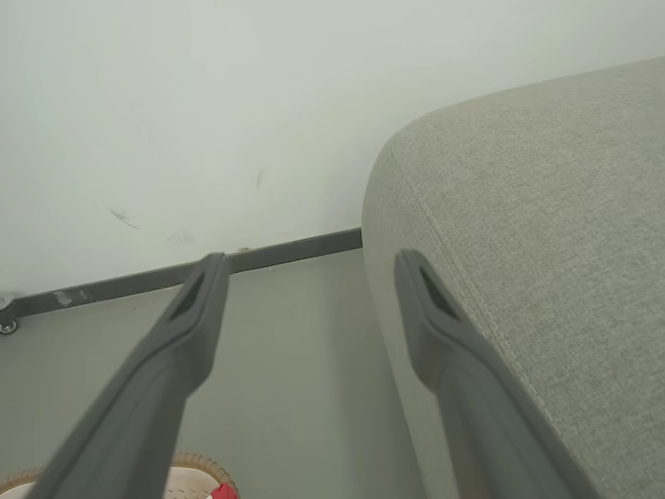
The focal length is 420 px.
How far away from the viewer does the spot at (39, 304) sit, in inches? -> About 33.5 inches.
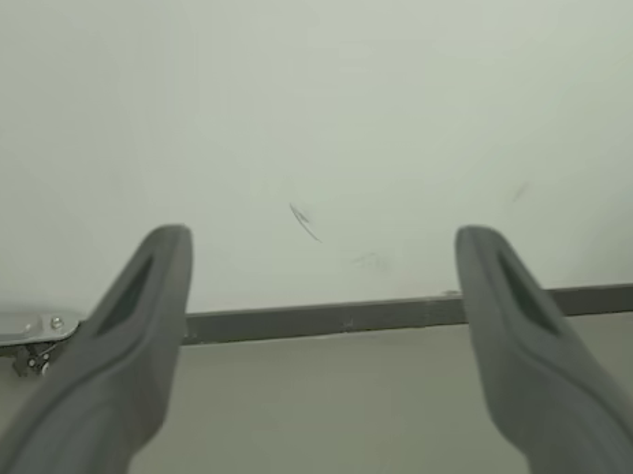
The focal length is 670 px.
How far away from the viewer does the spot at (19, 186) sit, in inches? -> About 30.8 inches.
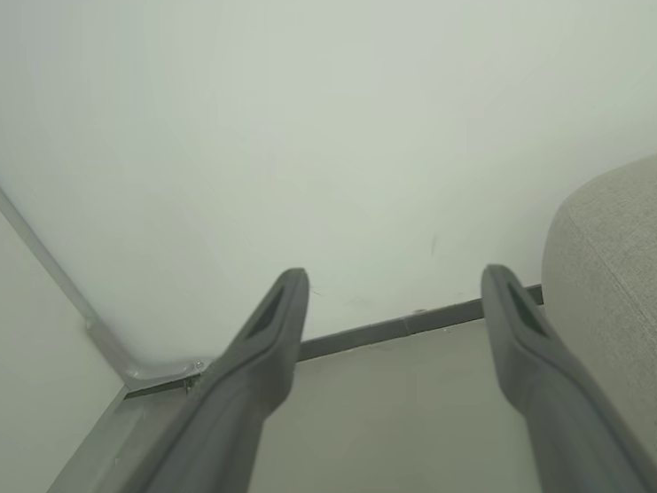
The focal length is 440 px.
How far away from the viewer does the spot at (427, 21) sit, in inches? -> About 26.2 inches.
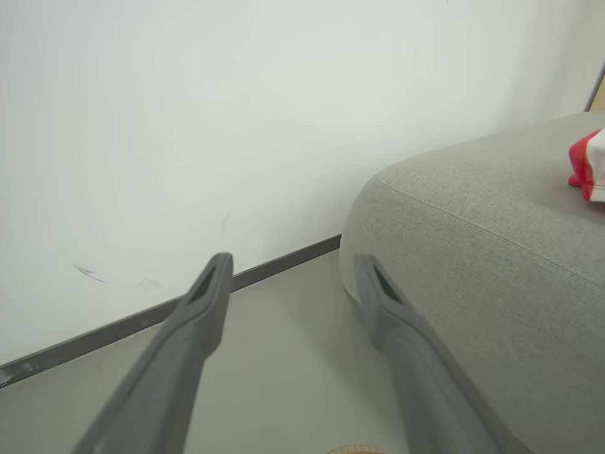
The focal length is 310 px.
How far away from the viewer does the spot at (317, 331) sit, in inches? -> About 26.4 inches.
